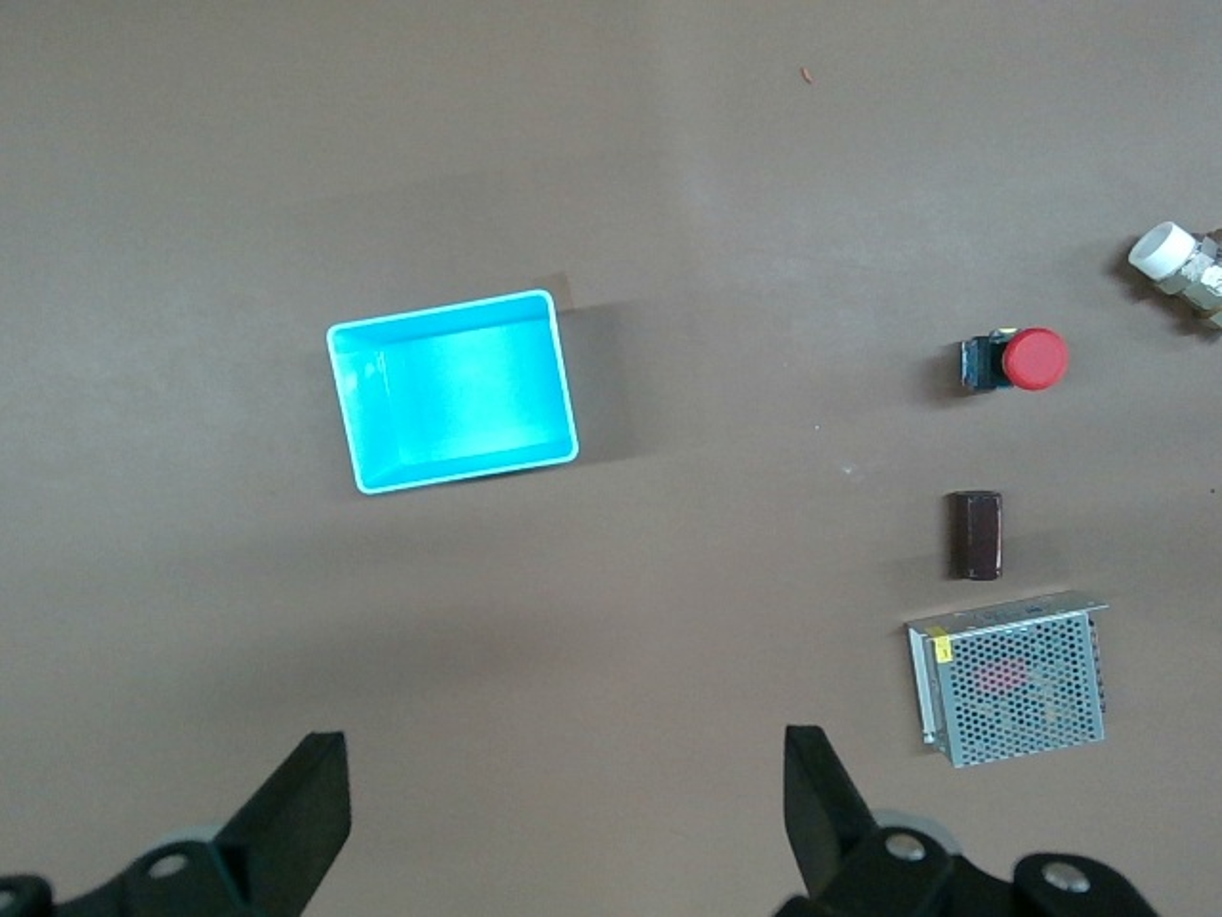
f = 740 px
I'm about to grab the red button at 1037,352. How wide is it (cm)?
~4 cm
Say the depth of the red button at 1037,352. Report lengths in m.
~0.45 m
